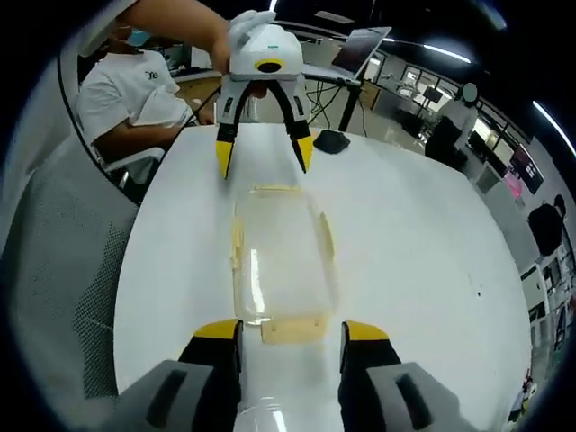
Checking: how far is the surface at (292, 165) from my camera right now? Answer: about 32.3 centimetres
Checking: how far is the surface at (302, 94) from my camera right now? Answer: about 18.9 centimetres
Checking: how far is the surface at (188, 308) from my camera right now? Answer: about 16.1 centimetres
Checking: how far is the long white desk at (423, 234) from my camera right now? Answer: about 28.1 centimetres
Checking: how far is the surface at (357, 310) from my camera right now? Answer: about 18.8 centimetres
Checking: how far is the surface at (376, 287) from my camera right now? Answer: about 20.8 centimetres
